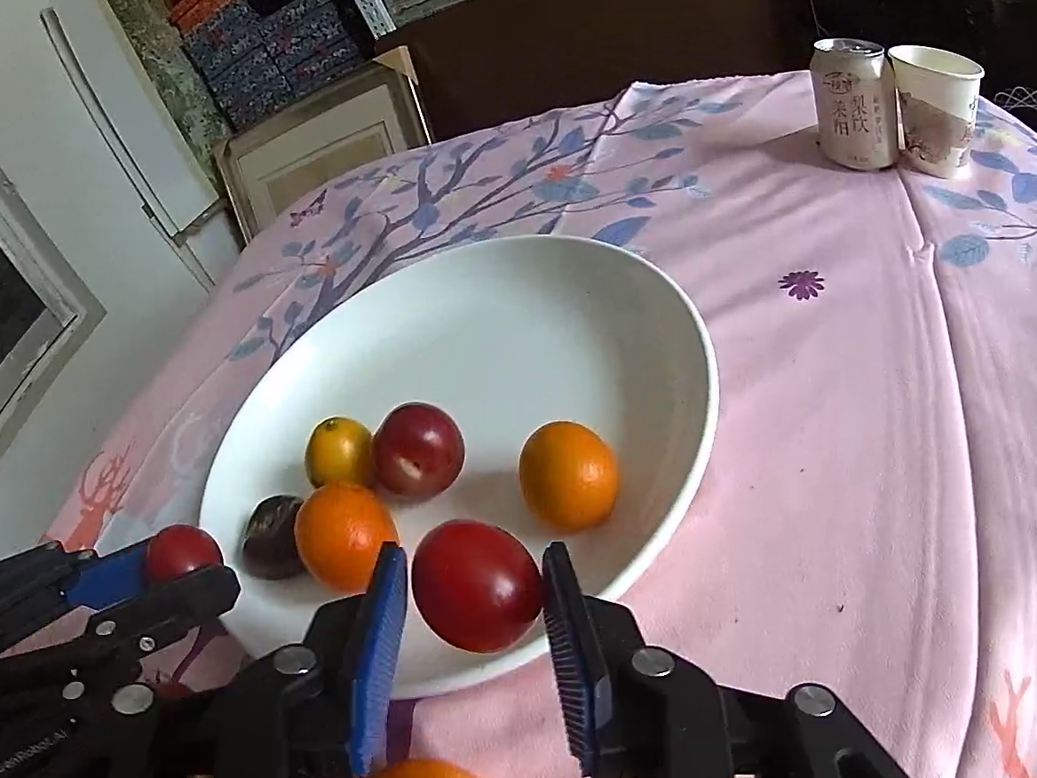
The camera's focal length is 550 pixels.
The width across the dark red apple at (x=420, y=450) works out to 1.5 inches.
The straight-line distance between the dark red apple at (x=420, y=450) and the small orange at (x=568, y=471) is 2.6 inches.
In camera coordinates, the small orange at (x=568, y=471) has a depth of 7.2 inches.
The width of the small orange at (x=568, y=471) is 1.4 inches.
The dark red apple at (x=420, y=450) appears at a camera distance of 8.7 inches.
